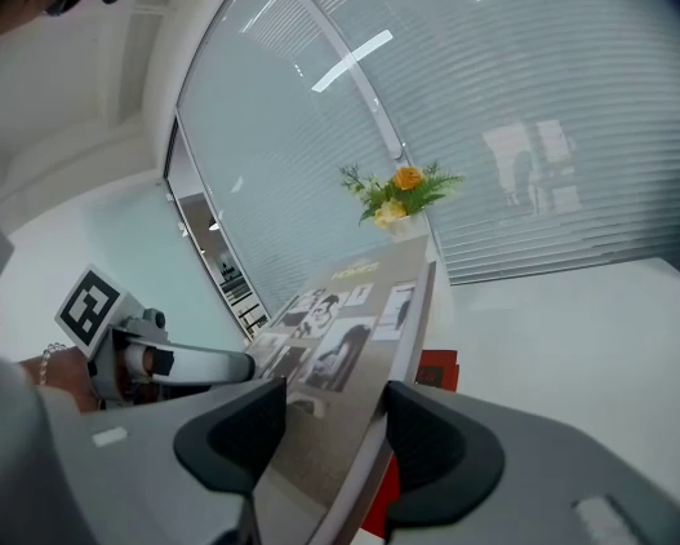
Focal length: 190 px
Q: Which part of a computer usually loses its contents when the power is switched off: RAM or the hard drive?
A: RAM
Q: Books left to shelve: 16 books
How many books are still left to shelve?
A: 16 books
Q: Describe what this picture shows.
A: A gripper holds a grey-brown book with photos on its cover above a white table, with a red item behind it, a vase of flowers, and glass panels with blinds in the background.
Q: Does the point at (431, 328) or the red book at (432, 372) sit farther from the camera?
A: point at (431, 328)
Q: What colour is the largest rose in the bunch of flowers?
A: Orange
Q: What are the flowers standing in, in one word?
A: Vase
